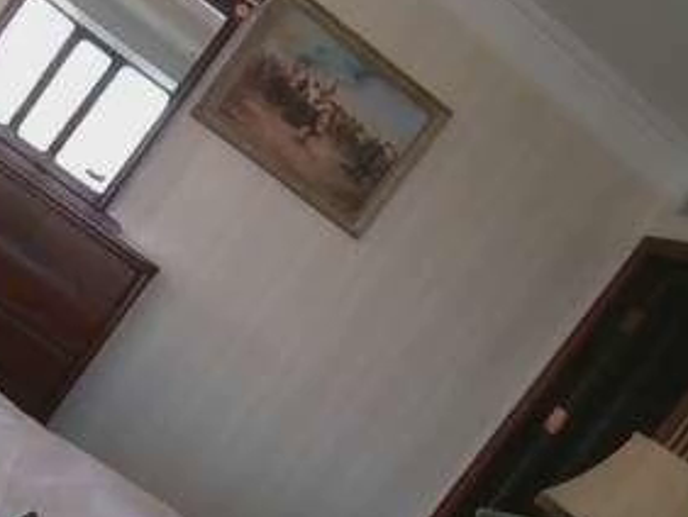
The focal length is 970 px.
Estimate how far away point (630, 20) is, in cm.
320.6
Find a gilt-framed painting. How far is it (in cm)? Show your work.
Pixel: (308, 101)
Endpoints: (237, 45), (404, 172)
Size in pixels = √((404 − 237)² + (172 − 45)²) = 210 px
Actual size ≈ 78.2 cm
Depth = focal length × actual size / size in pixels = 970 × 78.2 / 210 = 361.2 cm
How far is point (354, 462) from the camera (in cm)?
379.0
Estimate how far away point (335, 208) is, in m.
3.607
